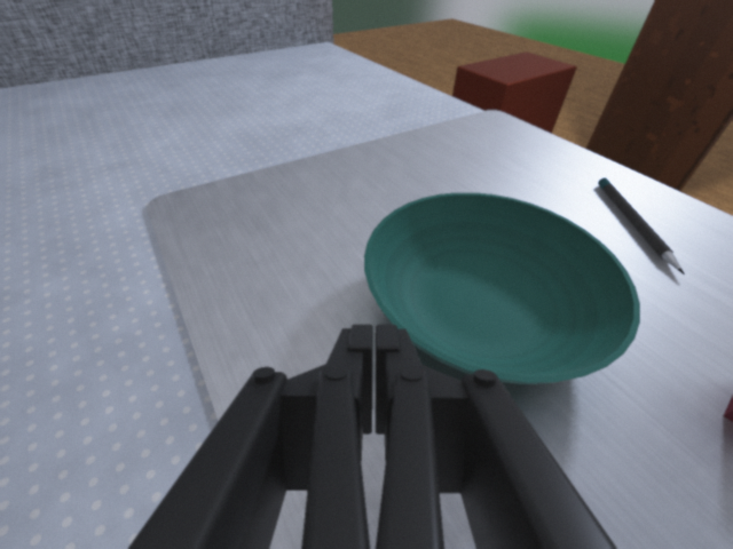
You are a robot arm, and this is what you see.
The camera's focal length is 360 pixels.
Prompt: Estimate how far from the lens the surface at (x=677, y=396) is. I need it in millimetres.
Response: around 190 millimetres

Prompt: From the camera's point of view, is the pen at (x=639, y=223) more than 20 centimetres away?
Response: yes

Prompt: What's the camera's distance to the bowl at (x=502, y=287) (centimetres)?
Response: around 23.8 centimetres

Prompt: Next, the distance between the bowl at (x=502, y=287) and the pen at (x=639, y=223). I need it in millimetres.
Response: around 143 millimetres

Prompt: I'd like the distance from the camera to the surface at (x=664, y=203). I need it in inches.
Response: around 12.6 inches

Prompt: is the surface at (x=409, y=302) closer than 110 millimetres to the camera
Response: no

